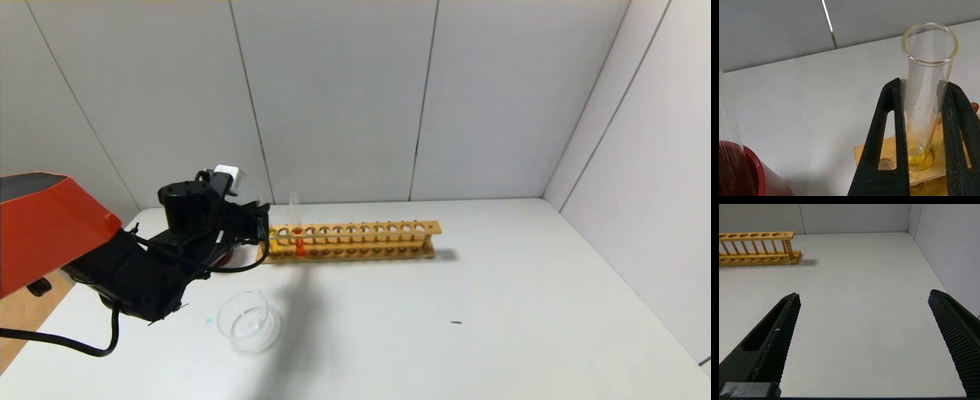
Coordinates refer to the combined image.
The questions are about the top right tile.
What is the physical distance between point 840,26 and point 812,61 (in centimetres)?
6.3

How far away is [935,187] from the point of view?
9.26 inches

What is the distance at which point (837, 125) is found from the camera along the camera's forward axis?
31.2cm

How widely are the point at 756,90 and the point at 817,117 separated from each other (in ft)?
0.30

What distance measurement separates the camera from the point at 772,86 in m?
0.36

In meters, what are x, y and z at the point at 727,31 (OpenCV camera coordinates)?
(-0.139, -0.078, 0.337)

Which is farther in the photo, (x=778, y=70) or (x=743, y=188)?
(x=778, y=70)

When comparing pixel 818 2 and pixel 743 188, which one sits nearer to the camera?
pixel 743 188

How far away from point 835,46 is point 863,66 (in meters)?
0.06

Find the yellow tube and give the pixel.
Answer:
[927,87]

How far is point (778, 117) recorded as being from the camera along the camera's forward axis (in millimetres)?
331

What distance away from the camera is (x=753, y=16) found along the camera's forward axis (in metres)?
0.33

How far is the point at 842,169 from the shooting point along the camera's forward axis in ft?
0.92

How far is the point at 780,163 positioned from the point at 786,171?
12mm

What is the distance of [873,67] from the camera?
13.80 inches

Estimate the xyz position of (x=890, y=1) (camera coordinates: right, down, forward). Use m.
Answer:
(0.051, -0.121, 0.329)

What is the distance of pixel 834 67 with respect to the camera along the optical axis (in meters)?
0.36

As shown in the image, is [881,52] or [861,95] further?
[881,52]
